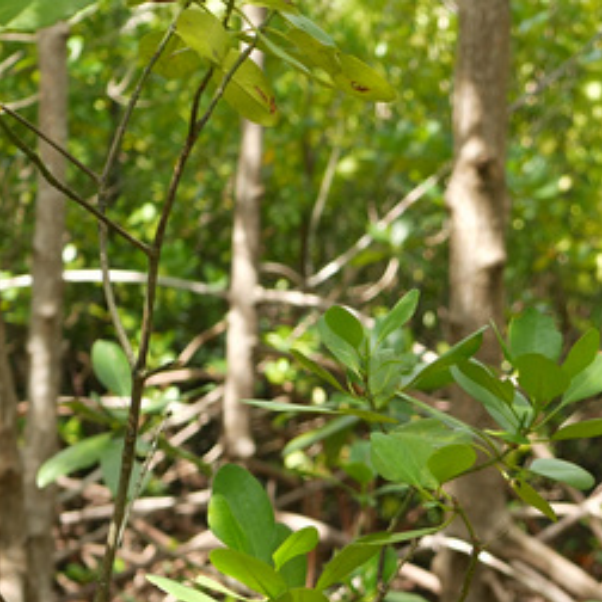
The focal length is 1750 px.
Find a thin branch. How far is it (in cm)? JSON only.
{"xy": [20, 142], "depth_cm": 142.5}
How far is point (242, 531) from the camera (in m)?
1.613
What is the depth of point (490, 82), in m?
3.046
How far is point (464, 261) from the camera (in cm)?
300.8
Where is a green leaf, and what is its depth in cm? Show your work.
Pixel: (242, 512)
Edge pixels: (223, 467), (263, 560)
Span in the image = sqrt((263 - 223)^2 + (560 - 467)^2) = 101 px
Actual span ≈ 9.4 cm
Depth = focal length * actual span / span in the image = 1750 * 9.4 / 101 = 162.9 cm
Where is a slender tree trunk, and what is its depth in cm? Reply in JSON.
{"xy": [46, 326], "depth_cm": 334.2}
